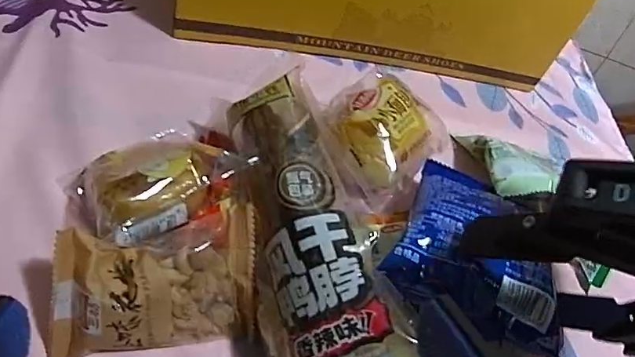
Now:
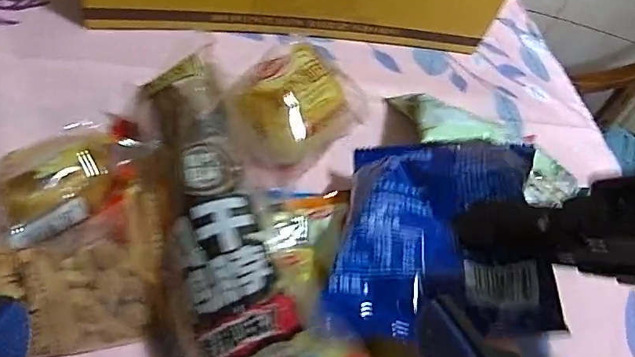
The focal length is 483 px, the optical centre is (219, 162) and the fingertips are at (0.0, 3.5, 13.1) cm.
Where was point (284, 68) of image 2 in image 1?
[374, 100]
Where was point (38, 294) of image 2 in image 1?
[141, 291]
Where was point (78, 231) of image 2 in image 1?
[177, 234]
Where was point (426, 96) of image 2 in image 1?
[495, 142]
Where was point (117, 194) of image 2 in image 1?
[213, 202]
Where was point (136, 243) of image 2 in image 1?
[233, 249]
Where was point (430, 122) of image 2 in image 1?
[501, 174]
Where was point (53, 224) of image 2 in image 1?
[158, 226]
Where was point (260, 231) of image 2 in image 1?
[355, 245]
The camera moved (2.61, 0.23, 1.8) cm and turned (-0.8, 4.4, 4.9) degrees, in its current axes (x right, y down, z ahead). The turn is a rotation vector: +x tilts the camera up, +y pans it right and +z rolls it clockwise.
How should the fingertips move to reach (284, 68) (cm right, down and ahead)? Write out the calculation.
In image 1: (374, 100)
Lens distortion: too large to triangulate
Depth by eye: about 25.8 cm
Right of the camera = (x - centre x) * depth / focal length = (284 - 219) * 25.8 / 483 = 3.5 cm
Down from the camera = (y - centre y) * depth / focal length = (68 - 162) * 25.8 / 483 = -5.0 cm
From the fingertips = (right, down, depth) - fingertips = (3.5, -5.0, 25.8) - (0.0, 3.5, 13.1) = (3.5, -8.5, 12.7) cm
Is that point where the fingertips would close? no
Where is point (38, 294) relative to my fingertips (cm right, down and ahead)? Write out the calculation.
In image 1: (141, 291)
Lens distortion: too large to triangulate
Depth by eye: about 16.3 cm
Right of the camera: about -6.6 cm
Down from the camera: about 4.8 cm
From the fingertips = (right, down, depth) - fingertips = (-6.6, 4.8, 16.3) - (0.0, 3.5, 13.1) = (-6.6, 1.3, 3.2) cm
Is that point where the fingertips would close? no
